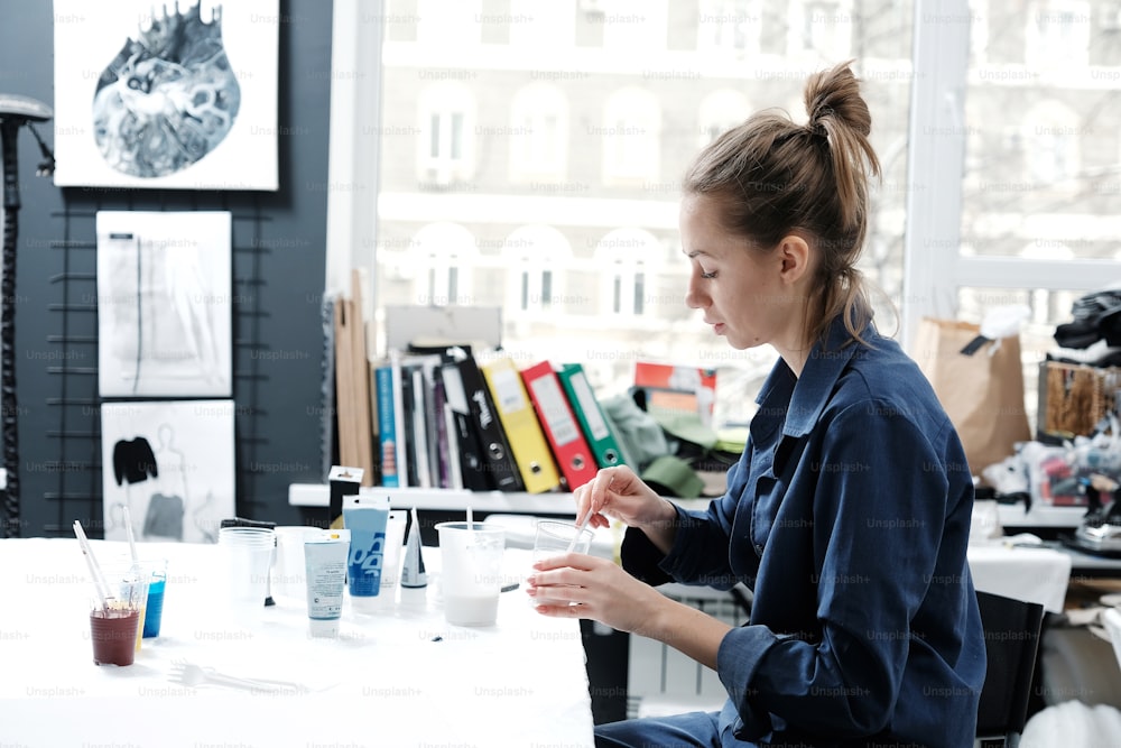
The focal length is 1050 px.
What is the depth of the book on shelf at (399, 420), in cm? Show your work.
Endpoints: (395, 352), (403, 487)
Physical span ≈ 34.6 cm
Apparent span = √((403 − 395)² + (487 − 352)²) = 135 px
Distance from the camera = focal length × physical span ÷ apparent span = 1050 × 34.6 ÷ 135 = 269.1 cm
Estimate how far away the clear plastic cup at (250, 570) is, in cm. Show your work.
Endpoints: (246, 525), (246, 626)
Physical span ≈ 13.7 cm
Apparent span = 626 − 525 = 101 px
Distance from the camera = focal length × physical span ÷ apparent span = 1050 × 13.7 ÷ 101 = 142.4 cm
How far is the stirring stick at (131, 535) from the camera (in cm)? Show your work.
Endpoints: (125, 505), (135, 565)
Physical span ≈ 7.9 cm
Apparent span = √((135 − 125)² + (565 − 505)²) = 61 px
Distance from the camera = focal length × physical span ÷ apparent span = 1050 × 7.9 ÷ 61 = 136.0 cm
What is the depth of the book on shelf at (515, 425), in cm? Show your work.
Endpoints: (496, 358), (546, 492)
Physical span ≈ 36.3 cm
Apparent span = √((546 − 496)² + (492 − 358)²) = 143 px
Distance from the camera = focal length × physical span ÷ apparent span = 1050 × 36.3 ÷ 143 = 266.5 cm
